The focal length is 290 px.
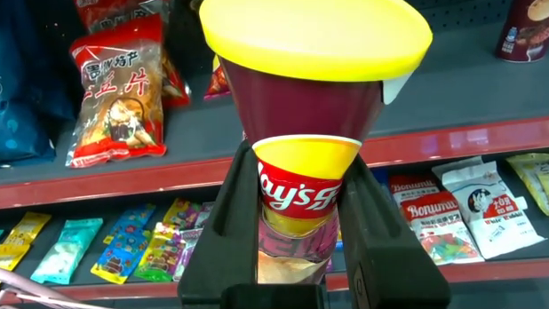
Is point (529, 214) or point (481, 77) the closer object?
point (481, 77)

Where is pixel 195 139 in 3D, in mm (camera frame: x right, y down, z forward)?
(-127, -23, 470)

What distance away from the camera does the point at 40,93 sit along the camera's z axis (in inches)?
23.92

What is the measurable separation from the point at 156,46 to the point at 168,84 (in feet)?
0.237

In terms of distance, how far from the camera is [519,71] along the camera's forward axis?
436 millimetres

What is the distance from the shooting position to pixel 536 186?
719 millimetres

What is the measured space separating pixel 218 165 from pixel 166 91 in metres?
0.238

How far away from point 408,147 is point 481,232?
1.472 feet

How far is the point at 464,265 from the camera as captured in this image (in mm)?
632

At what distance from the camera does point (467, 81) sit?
0.442m

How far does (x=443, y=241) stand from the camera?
2.156ft

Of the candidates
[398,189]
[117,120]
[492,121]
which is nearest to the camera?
[492,121]

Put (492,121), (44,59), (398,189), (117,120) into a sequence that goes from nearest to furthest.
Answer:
(492,121) → (117,120) → (44,59) → (398,189)

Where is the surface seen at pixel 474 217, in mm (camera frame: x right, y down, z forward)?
(477, 151, 670)

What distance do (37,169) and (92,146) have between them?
14.6 centimetres

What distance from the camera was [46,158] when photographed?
537 millimetres

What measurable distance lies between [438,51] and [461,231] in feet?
1.359

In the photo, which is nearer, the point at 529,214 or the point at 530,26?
the point at 530,26

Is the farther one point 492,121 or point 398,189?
point 398,189

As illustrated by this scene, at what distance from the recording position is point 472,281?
0.651m

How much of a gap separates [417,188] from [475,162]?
0.170 metres

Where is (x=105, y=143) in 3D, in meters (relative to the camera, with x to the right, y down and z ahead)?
(-0.274, -0.018, 0.466)

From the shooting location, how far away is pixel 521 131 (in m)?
0.362
